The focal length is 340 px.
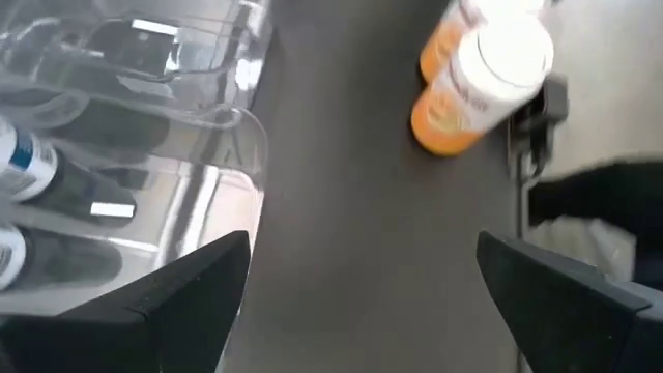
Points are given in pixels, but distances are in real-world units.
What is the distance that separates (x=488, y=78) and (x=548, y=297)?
0.626 feet

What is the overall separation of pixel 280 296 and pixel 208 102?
18.7 centimetres

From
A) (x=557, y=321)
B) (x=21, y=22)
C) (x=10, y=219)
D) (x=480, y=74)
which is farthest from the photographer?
(x=21, y=22)

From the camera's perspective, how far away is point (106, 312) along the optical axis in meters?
0.06

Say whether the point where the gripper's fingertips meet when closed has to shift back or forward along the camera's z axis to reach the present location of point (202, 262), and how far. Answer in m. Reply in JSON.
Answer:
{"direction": "back", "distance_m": 0.028}

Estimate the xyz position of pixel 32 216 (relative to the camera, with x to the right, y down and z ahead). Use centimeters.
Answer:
(-24.1, 2.1, 26.5)

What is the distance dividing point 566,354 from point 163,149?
307 mm

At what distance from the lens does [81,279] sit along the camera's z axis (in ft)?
0.85

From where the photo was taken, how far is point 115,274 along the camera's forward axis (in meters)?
0.26

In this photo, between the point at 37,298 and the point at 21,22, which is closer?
the point at 37,298

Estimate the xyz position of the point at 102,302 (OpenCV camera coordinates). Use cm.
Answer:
(-4.4, 2.1, 6.3)

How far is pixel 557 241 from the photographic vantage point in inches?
50.48

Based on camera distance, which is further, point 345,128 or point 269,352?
point 345,128

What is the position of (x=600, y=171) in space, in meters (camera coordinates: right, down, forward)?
(0.696, -0.049, 0.868)

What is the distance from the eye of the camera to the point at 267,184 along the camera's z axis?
298 mm

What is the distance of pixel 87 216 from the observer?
0.27m

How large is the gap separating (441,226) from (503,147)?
0.366ft

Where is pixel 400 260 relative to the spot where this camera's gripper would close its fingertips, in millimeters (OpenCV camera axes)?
(48, 43, 188)

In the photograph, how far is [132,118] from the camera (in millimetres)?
295

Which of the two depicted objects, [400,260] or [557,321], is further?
[400,260]

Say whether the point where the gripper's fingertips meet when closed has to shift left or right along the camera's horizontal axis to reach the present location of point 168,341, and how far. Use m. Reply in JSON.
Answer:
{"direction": "left", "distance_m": 0.044}

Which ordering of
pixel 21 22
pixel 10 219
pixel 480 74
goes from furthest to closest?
pixel 21 22, pixel 10 219, pixel 480 74

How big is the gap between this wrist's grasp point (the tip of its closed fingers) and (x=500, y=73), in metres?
0.17

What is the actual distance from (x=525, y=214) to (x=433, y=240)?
10.3 cm

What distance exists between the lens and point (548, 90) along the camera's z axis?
310mm

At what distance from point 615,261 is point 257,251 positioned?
1.40 meters

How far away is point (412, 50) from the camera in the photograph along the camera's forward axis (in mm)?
356
